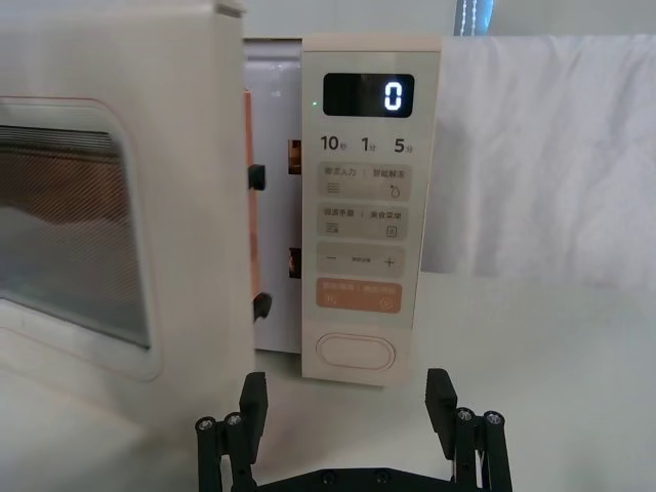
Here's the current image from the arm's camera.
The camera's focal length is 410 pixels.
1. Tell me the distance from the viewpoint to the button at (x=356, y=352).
Roughly 11.6 in.
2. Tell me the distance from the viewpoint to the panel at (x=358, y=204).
Roughly 10.1 in.
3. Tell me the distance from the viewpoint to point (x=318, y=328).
Roughly 11.5 in.
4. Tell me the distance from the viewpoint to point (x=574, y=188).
Roughly 21.9 in.
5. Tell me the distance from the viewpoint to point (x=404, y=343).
Roughly 11.2 in.
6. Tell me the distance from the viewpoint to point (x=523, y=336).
Roughly 15.8 in.
